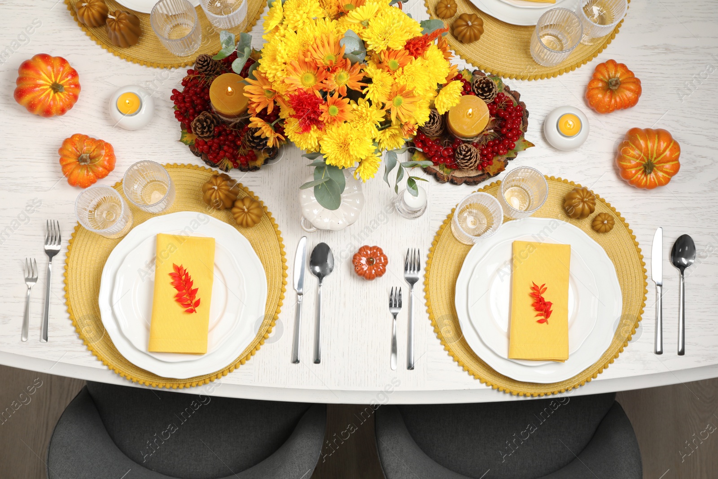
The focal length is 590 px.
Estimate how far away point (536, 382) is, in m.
0.98
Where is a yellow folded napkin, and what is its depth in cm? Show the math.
Position in the image: (187, 279)
Opposite edges: (177, 351), (187, 236)
Size in the image = √((187 - 177)² + (351 - 236)²) = 115 px
Actual size ≈ 18.9 cm
Distance = focal length · actual size / size in the image = 590 · 18.9 / 115 = 97.0 cm
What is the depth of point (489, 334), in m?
0.97
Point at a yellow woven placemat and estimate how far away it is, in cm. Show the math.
Position in the image: (553, 207)
Opposite edges: (430, 317), (643, 265)
Size in the image = √((643 - 430)² + (317 - 265)²) = 219 px
Actual size ≈ 37.6 cm
Distance = focal length · actual size / size in the image = 590 · 37.6 / 219 = 101.3 cm
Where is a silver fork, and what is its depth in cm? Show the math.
Position in the image: (411, 279)
Opposite edges: (410, 370), (413, 248)
Size in the image = √((413 - 410)² + (370 - 248)²) = 122 px
Actual size ≈ 20.8 cm
Distance = focal length · actual size / size in the image = 590 · 20.8 / 122 = 100.6 cm
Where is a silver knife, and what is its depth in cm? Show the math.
Position in the image: (300, 295)
Opposite edges: (294, 362), (303, 236)
Size in the image = √((303 - 294)² + (362 - 236)²) = 126 px
Actual size ≈ 21.5 cm
Distance = focal length · actual size / size in the image = 590 · 21.5 / 126 = 100.7 cm
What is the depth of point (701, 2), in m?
1.11
